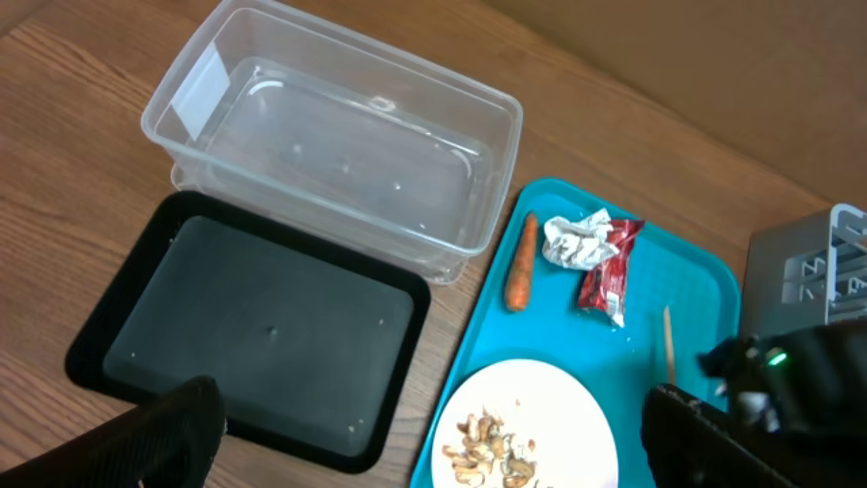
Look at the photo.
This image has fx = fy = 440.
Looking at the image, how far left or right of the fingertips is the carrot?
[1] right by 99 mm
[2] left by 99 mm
[1]
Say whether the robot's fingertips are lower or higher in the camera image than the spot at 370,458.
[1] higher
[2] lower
[1]
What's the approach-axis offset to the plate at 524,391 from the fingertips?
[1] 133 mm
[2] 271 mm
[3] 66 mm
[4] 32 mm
[2]
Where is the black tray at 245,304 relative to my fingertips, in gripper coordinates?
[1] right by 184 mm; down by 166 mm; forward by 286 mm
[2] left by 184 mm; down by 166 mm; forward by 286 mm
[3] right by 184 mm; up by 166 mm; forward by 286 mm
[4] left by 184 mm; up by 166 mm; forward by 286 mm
[2]
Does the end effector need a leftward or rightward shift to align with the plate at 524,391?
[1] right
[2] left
[1]
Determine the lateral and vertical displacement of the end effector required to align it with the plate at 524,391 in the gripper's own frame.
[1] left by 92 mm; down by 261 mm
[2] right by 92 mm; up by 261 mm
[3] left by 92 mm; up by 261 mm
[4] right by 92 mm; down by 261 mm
[4]
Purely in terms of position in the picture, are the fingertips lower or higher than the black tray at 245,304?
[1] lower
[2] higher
[1]
